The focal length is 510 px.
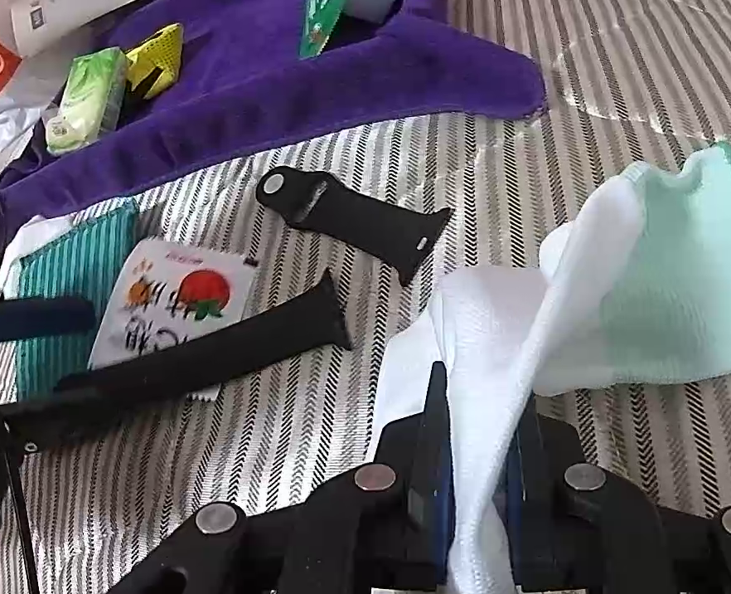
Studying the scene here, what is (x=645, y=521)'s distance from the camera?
61 millimetres

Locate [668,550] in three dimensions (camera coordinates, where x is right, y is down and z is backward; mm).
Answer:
(42, 40, -59)

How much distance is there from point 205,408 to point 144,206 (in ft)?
0.457

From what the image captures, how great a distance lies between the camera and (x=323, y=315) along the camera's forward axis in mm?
178

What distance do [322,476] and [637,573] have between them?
11.1 cm

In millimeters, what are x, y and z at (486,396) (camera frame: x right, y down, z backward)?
(21, 18, -90)

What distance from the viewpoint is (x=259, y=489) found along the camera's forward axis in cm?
15.9

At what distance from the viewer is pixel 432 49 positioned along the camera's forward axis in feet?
0.617

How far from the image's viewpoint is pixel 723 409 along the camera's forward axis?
0.368 feet

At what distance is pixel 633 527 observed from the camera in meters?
0.061

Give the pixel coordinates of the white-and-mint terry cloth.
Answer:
[635,281]

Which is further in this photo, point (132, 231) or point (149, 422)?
point (132, 231)

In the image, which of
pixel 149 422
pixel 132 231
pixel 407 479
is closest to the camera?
pixel 407 479

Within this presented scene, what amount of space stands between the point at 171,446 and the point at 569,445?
15.3cm

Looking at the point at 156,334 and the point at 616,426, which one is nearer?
the point at 616,426

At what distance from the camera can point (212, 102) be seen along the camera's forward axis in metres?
0.227

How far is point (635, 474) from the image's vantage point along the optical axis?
11.6cm

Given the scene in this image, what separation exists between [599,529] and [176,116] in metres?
0.249
